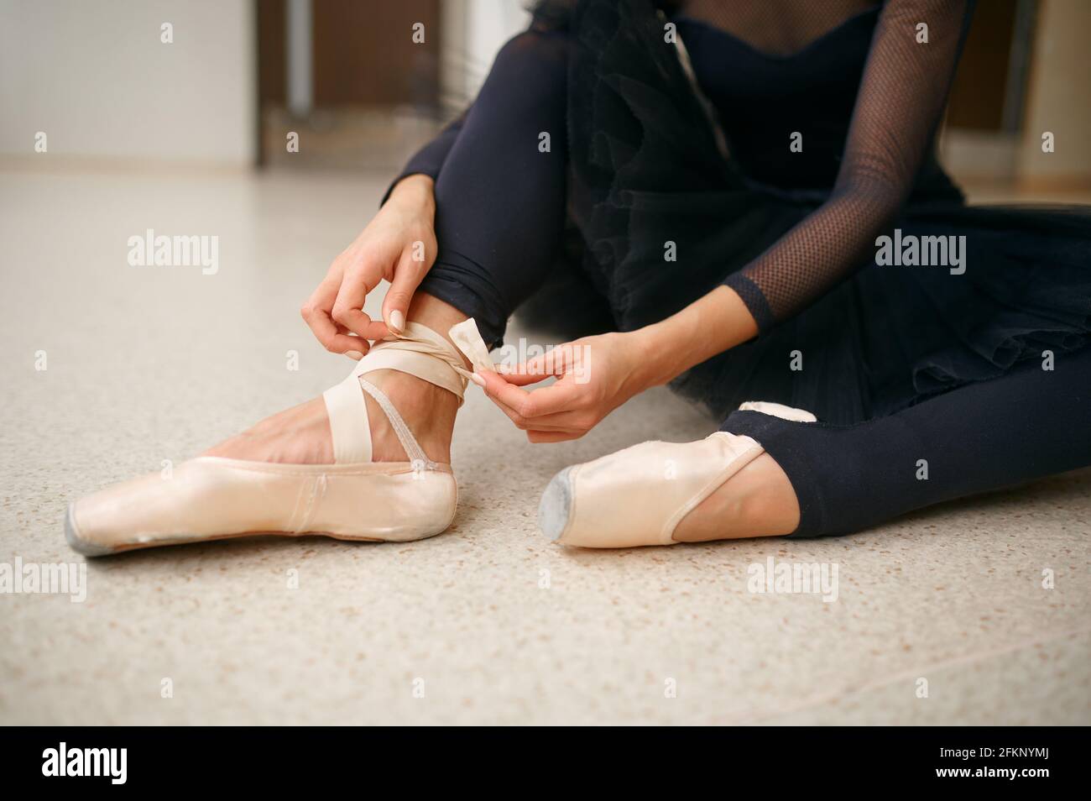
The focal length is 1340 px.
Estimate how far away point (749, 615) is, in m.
0.752
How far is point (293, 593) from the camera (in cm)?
75.8
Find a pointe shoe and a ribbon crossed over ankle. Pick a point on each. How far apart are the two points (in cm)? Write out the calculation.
Pointe shoe: pixel (300, 486), depth ≈ 78.3 cm
Ribbon crossed over ankle: pixel (402, 359), depth ≈ 81.6 cm
Difference in the image plane ≈ 9.4 cm
Depth difference = 81.6 - 78.3 = 3.3 cm
Straight-line distance = sqrt(difference in the image plane^2 + depth difference^2) = sqrt(9.4^2 + 3.3^2) = 10.0 cm
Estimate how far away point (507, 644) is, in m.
0.716
